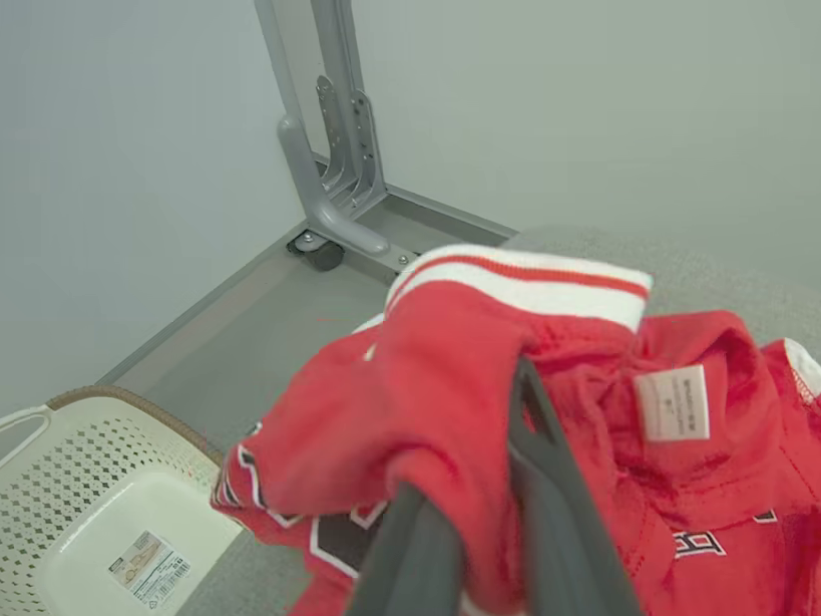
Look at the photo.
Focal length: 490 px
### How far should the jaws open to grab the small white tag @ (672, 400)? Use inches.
1.0

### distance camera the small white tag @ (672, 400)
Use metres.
0.194

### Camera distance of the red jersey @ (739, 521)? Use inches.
8.0

